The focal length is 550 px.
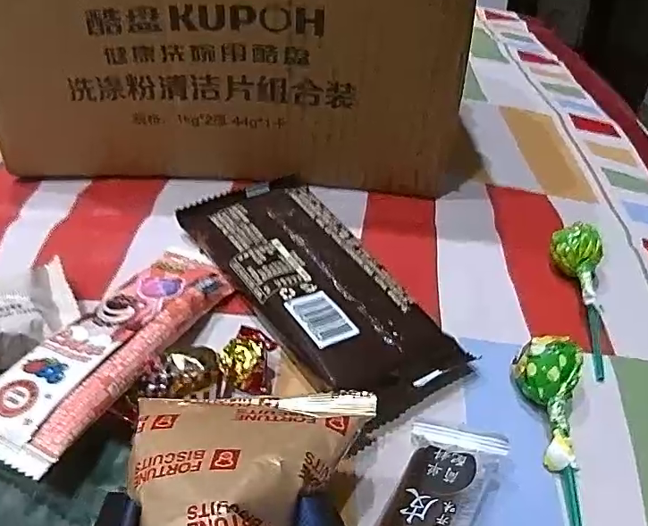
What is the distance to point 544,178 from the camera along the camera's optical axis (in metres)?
0.312

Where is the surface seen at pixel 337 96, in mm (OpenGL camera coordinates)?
(8, 74, -239)

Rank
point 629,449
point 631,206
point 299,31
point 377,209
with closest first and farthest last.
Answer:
point 629,449
point 299,31
point 377,209
point 631,206

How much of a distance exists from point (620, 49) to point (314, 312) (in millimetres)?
3249

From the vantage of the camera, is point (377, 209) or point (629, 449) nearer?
point (629, 449)

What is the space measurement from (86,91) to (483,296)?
0.662 ft

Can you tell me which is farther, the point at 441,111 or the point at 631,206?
the point at 631,206

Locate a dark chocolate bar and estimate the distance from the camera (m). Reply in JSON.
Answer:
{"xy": [317, 289], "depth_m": 0.202}

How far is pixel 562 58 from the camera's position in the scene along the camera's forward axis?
0.512m

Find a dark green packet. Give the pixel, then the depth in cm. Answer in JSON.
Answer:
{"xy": [22, 504], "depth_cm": 13.2}

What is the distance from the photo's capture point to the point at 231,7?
0.211 meters

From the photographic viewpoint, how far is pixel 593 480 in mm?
167

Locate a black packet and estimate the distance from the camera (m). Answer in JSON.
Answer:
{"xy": [442, 504], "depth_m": 0.140}

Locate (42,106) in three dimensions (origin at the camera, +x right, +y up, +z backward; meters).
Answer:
(-0.134, 0.083, -0.242)

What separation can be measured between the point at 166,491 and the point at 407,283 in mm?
149

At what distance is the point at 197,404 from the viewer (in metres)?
0.124

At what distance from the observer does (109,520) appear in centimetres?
9.0

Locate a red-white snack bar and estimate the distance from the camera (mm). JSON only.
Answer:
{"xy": [85, 388], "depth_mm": 147}

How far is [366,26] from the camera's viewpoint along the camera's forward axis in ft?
0.707

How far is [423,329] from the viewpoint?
195mm

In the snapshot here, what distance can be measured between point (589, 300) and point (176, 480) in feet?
0.623
